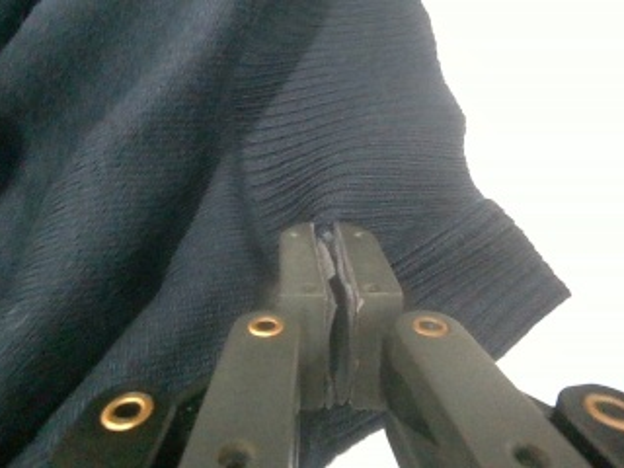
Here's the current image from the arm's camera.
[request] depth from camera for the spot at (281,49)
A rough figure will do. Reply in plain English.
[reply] The spot at (281,49) lies at roughly 125 mm from the camera.
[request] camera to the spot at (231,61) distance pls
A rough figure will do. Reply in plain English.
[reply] The spot at (231,61) appears at a camera distance of 113 mm.
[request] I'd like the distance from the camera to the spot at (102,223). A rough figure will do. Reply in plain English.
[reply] The distance between the lens and the spot at (102,223) is 106 mm.
